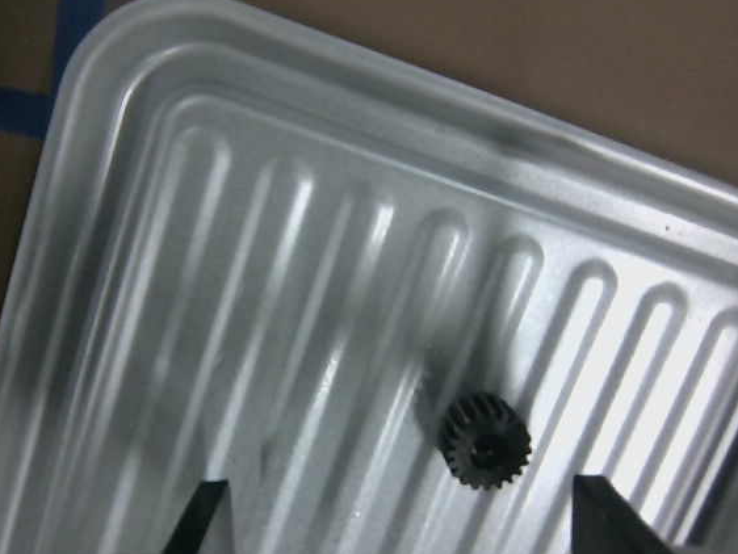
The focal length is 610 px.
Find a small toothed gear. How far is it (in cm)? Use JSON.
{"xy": [483, 437], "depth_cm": 14.7}
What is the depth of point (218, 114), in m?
0.139
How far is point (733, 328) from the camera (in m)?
0.157
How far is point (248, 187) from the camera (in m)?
0.142
